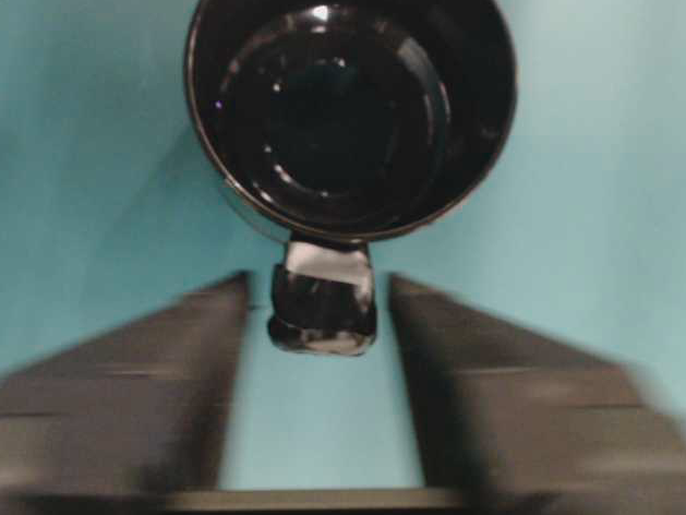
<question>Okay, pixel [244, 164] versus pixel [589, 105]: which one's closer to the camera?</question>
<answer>pixel [244, 164]</answer>
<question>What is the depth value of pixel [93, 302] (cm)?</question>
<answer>roughly 19.0 cm</answer>
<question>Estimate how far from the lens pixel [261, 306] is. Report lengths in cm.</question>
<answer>roughly 19.7 cm</answer>
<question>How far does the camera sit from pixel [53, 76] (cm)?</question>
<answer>roughly 19.5 cm</answer>
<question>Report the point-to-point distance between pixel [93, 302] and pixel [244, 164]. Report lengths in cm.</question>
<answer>roughly 5.7 cm</answer>
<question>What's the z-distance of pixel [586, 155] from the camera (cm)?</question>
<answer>roughly 21.5 cm</answer>
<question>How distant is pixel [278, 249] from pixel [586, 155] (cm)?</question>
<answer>roughly 9.9 cm</answer>
